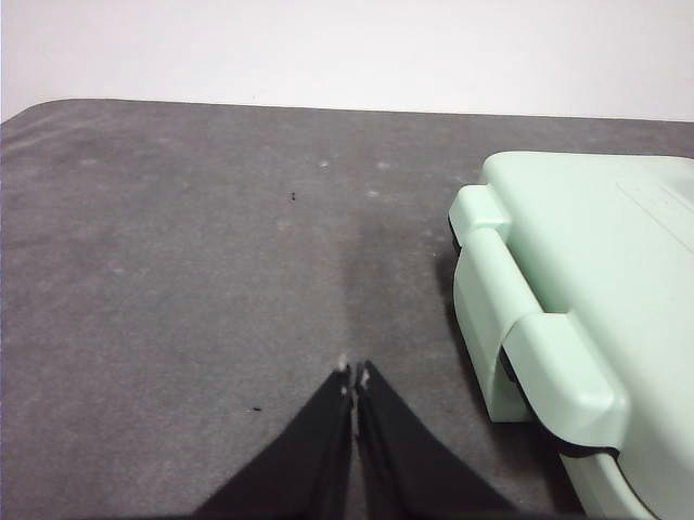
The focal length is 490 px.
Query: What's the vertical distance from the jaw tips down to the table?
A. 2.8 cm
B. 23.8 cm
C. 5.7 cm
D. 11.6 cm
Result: D
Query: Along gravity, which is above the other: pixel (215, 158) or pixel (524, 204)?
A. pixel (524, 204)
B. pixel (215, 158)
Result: A
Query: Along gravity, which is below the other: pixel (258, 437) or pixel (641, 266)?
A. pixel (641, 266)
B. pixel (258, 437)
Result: B
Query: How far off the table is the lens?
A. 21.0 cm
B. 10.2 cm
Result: A
